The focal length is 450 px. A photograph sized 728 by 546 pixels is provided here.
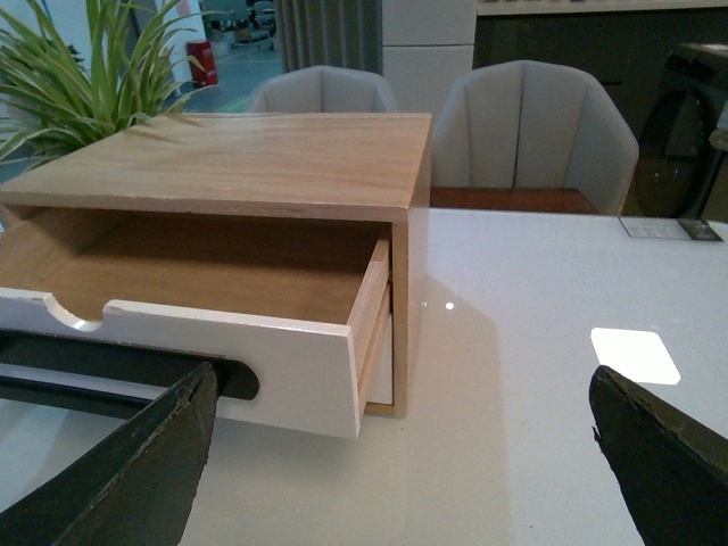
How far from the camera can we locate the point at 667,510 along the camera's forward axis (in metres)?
0.077

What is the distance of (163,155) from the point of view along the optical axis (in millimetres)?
426

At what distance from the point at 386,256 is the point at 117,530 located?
258 millimetres

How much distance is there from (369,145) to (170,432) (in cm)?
37.7

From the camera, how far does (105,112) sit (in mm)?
613

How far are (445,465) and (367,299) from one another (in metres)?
0.203

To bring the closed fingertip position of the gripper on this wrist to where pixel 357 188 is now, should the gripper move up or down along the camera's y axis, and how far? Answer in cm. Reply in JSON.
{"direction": "up", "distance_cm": 8.8}

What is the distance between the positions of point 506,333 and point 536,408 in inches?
4.51

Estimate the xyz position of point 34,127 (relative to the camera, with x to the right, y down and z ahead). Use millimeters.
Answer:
(-415, -190, 565)

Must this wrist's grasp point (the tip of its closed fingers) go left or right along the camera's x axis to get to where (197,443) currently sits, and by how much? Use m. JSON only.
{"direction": "left", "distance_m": 0.041}

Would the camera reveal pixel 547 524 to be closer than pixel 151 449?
No

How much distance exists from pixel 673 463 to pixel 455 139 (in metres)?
1.145

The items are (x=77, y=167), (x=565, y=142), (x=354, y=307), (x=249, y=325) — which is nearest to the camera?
(x=249, y=325)

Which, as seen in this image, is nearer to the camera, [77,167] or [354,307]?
[354,307]

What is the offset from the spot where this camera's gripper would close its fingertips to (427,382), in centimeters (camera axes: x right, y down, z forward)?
(5.7, 8.5, 36.5)

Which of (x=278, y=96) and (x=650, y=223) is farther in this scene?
(x=278, y=96)

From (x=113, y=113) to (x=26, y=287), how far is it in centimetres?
33.7

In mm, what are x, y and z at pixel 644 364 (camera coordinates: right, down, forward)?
(300, 93, 482)

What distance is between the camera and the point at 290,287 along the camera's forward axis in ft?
1.221

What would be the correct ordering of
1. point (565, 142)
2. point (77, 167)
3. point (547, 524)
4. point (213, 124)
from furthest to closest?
point (565, 142)
point (213, 124)
point (77, 167)
point (547, 524)

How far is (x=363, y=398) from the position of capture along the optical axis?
0.864ft

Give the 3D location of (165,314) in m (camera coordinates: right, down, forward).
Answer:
(-0.103, 0.019, 0.235)

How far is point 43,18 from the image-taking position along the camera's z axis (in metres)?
0.595

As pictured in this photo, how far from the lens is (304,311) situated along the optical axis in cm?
34.4

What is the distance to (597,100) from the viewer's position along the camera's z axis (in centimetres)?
106.7

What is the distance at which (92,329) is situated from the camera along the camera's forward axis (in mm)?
254

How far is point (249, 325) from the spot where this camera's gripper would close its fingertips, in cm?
13.9
